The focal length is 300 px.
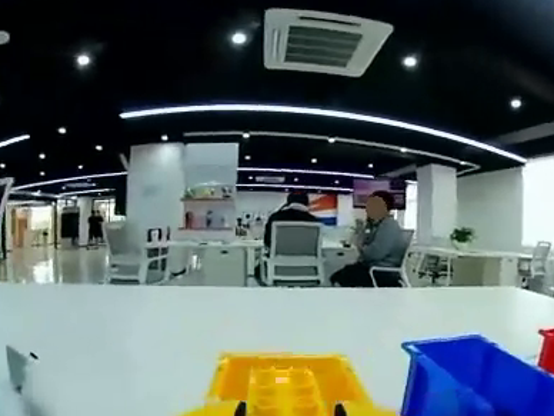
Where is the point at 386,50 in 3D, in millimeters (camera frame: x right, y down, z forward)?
(1047, -1610, 2572)

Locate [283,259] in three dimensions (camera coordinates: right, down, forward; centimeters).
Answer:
(5.5, 43.6, 253.3)

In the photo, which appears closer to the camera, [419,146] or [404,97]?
[404,97]

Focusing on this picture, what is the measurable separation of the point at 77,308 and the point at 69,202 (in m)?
4.919

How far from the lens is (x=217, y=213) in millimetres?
3826

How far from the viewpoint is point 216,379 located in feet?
0.638

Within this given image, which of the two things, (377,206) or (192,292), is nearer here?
(192,292)

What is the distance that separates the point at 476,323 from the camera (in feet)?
1.754

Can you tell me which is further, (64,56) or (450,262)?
(450,262)

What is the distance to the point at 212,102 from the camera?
3.857 m

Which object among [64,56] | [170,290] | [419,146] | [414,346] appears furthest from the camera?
[419,146]

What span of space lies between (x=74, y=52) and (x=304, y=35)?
2195 millimetres

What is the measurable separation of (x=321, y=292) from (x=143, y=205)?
14.704 ft

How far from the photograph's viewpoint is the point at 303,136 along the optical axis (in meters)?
5.079

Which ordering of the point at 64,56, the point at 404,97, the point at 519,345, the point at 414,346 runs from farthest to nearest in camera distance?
the point at 404,97, the point at 64,56, the point at 519,345, the point at 414,346

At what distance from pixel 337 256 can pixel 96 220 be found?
370.3cm

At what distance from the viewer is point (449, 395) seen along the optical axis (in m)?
0.177

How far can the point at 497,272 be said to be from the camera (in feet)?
10.530

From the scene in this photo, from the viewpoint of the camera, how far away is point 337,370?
8.72 inches

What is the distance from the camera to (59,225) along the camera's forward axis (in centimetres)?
411.3

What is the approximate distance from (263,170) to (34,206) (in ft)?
13.694

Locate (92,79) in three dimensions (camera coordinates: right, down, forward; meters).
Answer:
(-2.099, -1.607, 2.801)

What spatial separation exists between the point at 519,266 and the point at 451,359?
440.9 centimetres
